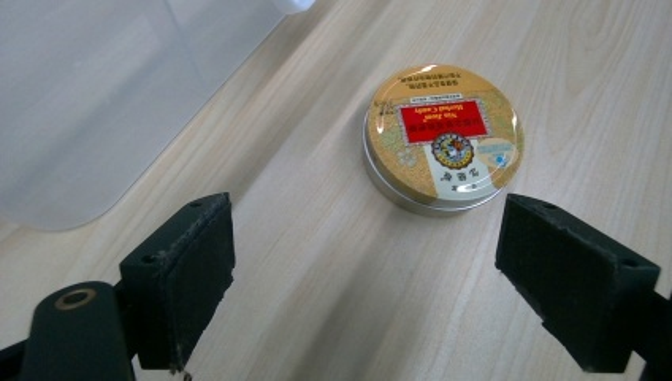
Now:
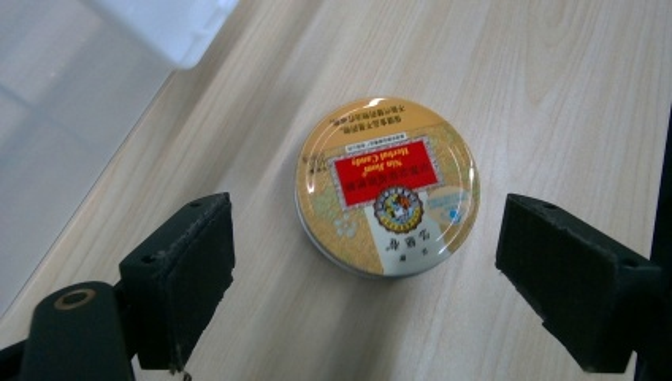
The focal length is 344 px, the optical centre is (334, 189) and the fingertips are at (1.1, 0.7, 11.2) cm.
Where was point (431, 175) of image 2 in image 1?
[482, 128]
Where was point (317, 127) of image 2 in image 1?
[387, 81]
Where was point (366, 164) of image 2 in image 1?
[427, 113]
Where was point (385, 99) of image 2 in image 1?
[445, 66]
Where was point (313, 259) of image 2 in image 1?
[371, 194]
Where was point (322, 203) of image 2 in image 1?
[388, 138]
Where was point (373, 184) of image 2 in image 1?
[432, 129]
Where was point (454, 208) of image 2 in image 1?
[500, 155]
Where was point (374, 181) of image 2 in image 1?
[433, 126]
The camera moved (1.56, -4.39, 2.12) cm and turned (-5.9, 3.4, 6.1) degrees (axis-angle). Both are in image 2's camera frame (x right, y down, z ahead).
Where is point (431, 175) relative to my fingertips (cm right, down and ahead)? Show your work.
In image 1: (482, 128)
Lens distortion: small
With the camera's turn undone = (482, 128) rotated by (5.9, -3.4, -6.1) degrees = (453, 78)
Disparity in y = 78 - 175 = -97 px
Pixels from centre = 78 - 189 = -111 px
Depth = (focal length * move down - pixels from centre * move ahead) / disparity = (344 * (-4.39) - (-111) * 2.12) / (-97) = (-1510.16 - (-235.32)) / (-97) = -1274.84 / (-97) = 13.1 cm
Right of the camera = (x - centre x) * depth / focal length = (431 - 334) * 13.1 / 344 = 3.7 cm
Down from the camera = (y - centre y) * depth / focal length = (175 - 189) * 13.1 / 344 = -0.5 cm
Offset = (right, down, depth) - fingertips = (3.7, -0.5, 13.1) - (1.1, 0.7, 11.2) = (2.6, -1.2, 1.9) cm
Is that point where the fingertips would close? no
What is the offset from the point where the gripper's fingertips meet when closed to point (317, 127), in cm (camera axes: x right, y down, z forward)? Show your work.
In image 1: (387, 81)
Lens distortion: small
With the camera's turn undone = (387, 81) rotated by (5.9, -3.4, -6.1) degrees = (354, 37)
Disparity in y = 37 - 127 = -90 px
Pixels from centre = 37 - 189 = -152 px
Depth = (focal length * move down - pixels from centre * move ahead) / disparity = (344 * (-4.39) - (-152) * 2.12) / (-90) = (-1510.16 - (-322.24)) / (-90) = -1187.92 / (-90) = 13.2 cm
Right of the camera = (x - centre x) * depth / focal length = (317 - 334) * 13.2 / 344 = -0.7 cm
Down from the camera = (y - centre y) * depth / focal length = (127 - 189) * 13.2 / 344 = -2.4 cm
Offset = (right, down, depth) - fingertips = (-0.7, -2.4, 13.2) - (1.1, 0.7, 11.2) = (-1.8, -3.1, 2.0) cm
Is that point where the fingertips would close? no
